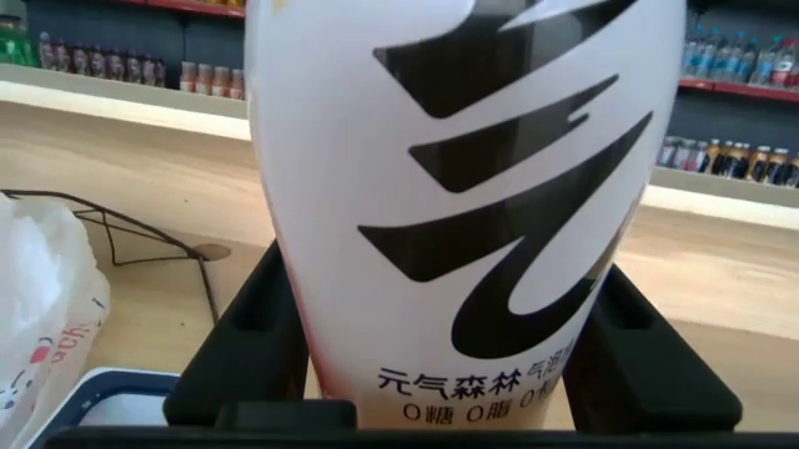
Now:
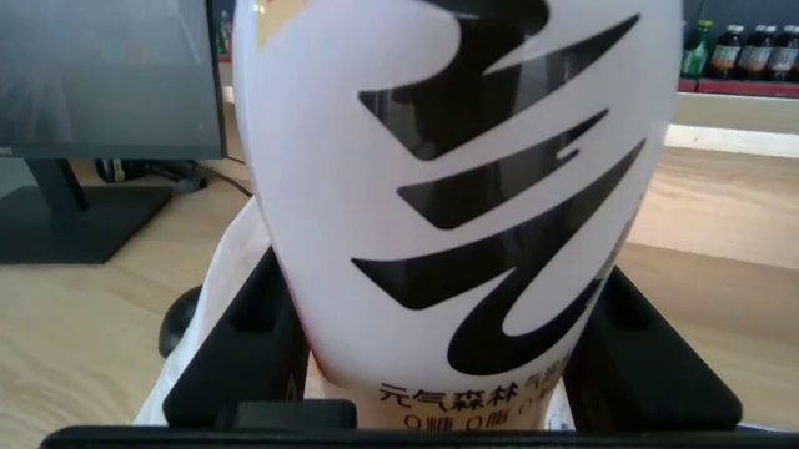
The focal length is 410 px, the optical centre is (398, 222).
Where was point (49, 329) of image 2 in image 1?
out of view
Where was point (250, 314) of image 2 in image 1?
on the gripper
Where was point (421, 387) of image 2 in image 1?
moved
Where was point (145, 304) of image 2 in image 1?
out of view
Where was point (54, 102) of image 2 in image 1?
out of view
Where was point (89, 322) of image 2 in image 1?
out of view
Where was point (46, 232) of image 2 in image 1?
out of view
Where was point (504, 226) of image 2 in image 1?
moved
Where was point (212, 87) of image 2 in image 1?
out of view
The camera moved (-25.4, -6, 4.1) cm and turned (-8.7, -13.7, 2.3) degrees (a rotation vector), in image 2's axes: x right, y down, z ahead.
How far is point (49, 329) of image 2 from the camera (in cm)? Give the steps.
Same point in image 1: out of view, so can't triangulate
Estimated depth ~ 37.3 cm
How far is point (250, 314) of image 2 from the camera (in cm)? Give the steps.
Same point in image 1: it moves with the camera, so can't triangulate
Estimated depth ~ 8.3 cm
